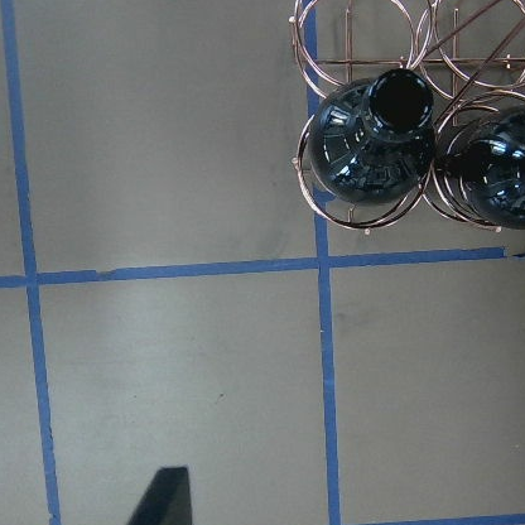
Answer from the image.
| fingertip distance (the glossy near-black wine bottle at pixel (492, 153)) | 0.216 meters |
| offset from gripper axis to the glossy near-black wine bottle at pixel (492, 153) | right by 0.082 meters / up by 0.103 meters |
